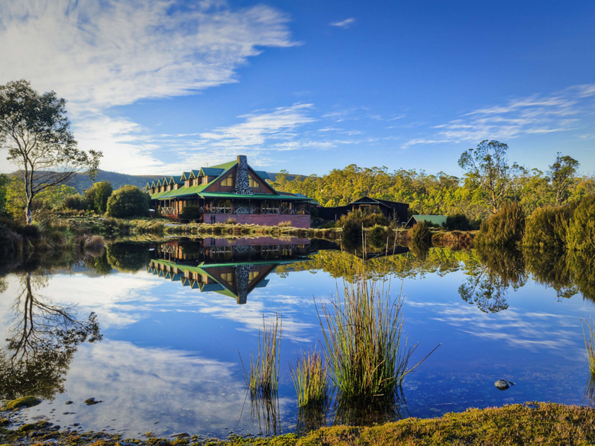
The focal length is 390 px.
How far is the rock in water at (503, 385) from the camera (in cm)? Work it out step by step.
Endpoints: (496, 381), (512, 385)
Physical size ≈ 17.3 cm
Apparent size = √((512 − 496)² + (385 − 381)²) = 16 px
Distance from the camera = focal length × physical size ÷ apparent size = 390 × 17.3 ÷ 16 = 421.7 cm
